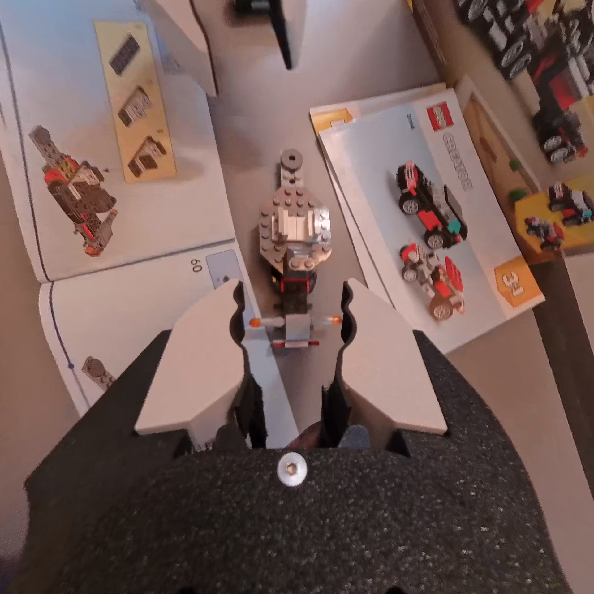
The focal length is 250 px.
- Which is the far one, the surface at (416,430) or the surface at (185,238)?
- the surface at (185,238)
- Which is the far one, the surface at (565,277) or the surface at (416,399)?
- the surface at (565,277)
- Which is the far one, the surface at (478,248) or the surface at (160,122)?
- the surface at (478,248)
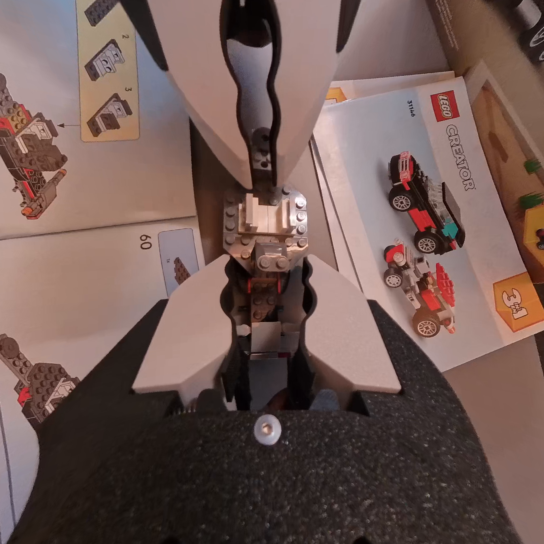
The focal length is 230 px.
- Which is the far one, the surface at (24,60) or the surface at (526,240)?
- the surface at (526,240)
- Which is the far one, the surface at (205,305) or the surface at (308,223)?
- the surface at (308,223)
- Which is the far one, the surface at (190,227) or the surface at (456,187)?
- the surface at (456,187)
